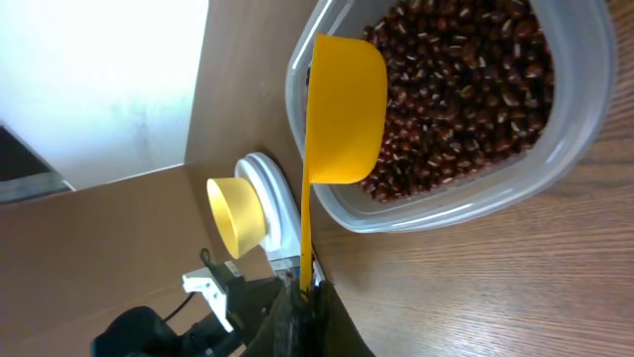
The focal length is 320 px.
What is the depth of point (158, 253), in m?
1.11
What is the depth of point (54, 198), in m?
1.04
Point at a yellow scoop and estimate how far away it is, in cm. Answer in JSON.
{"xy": [349, 72], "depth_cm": 11.2}
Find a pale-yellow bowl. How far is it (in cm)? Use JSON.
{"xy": [234, 201], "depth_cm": 41.3}
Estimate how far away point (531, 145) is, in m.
0.13
